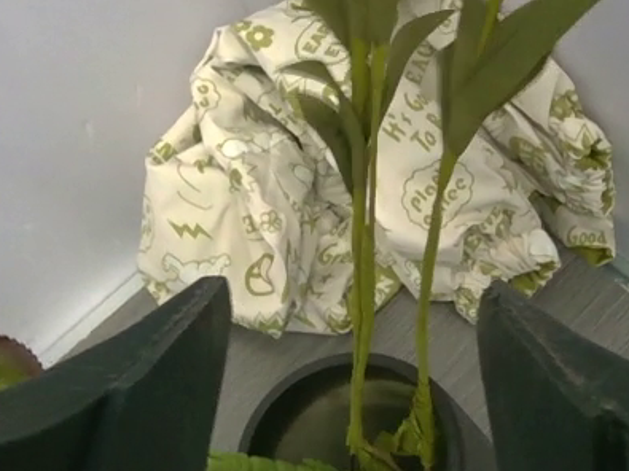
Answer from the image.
**depth of the spot at pixel [188, 7]
Reply in plain English.**
The distance from the camera to the spot at pixel [188, 7] is 18.2 inches.

**depth of the spot at pixel [67, 185]
Reply in plain English.**
The distance from the camera to the spot at pixel [67, 185] is 19.0 inches.

**depth of the vase at [293, 436]
Reply in plain English.**
The distance from the camera to the vase at [293, 436] is 8.8 inches.

**depth of the spot at pixel [40, 333]
Reply in plain English.**
The distance from the camera to the spot at pixel [40, 333] is 21.1 inches.

**depth of the spot at pixel [24, 312]
Reply in plain English.**
The distance from the camera to the spot at pixel [24, 312] is 20.5 inches.

**depth of the spot at pixel [596, 432]
Reply in plain English.**
The distance from the camera to the spot at pixel [596, 432] is 2.8 inches.

